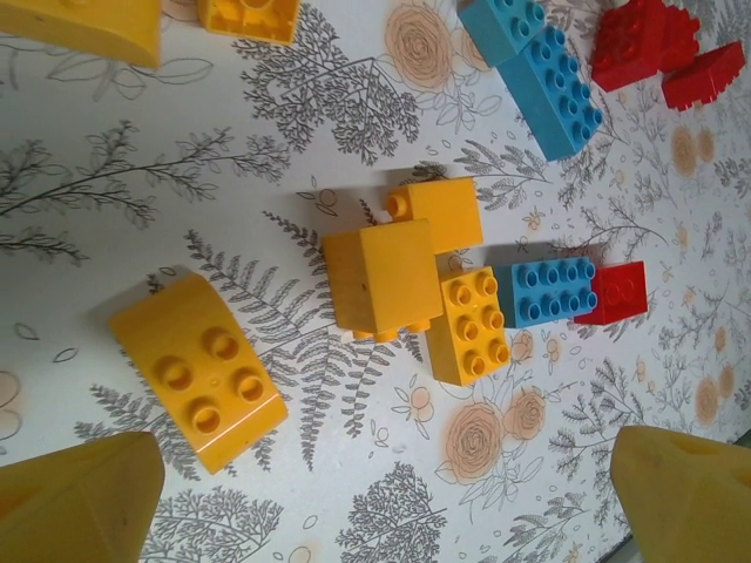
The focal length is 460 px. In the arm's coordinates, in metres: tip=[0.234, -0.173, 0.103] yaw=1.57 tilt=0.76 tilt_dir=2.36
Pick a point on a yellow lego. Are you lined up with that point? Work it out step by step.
Yellow lego: at (201, 370)
Where the gripper would land if it went straight down: (269, 395)
Offset right in the image ≈ -0.022 m
Offset up in the image ≈ 0.011 m
Image right, in the arm's axes = (cos(yaw), sin(yaw)) = (cos(1.57), sin(1.57)) = (0.001, 1.000)
Image up, in the arm's axes = (-sin(yaw), cos(yaw)) = (-1.000, 0.001)
Move = offset right × image right + offset up × image up = -0.022 × (0.001, 1.000) + 0.011 × (-1.000, 0.001) = (-0.011, -0.022) m
Target = tip + move = (0.234, -0.173) + (-0.011, -0.022) = (0.223, -0.195) m
Distance to move = √((-0.011)² + (-0.022)²) = 0.025 m
Lined up (within 0.02 m)? 0.025 ≥ 0.02, so no
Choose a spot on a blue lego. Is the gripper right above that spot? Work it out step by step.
Blue lego: at (546, 290)
Where the gripper would land if it went straight down: (269, 395)
Offset right in the image ≈ 0.145 m
Offset up in the image ≈ 0.037 m
Image right, in the arm's axes = (cos(yaw), sin(yaw)) = (cos(1.57), sin(1.57)) = (0.001, 1.000)
Image up, in the arm's axes = (-sin(yaw), cos(yaw)) = (-1.000, 0.001)
Move = offset right × image right + offset up × image up = 0.145 × (0.001, 1.000) + 0.037 × (-1.000, 0.001) = (-0.037, 0.145) m
Target = tip + move = (0.234, -0.173) + (-0.037, 0.145) = (0.197, -0.028) m
Distance to move = √((-0.037)² + 0.145²) = 0.150 m
Lined up (within 0.02 m)? 0.150 ≥ 0.02, so no
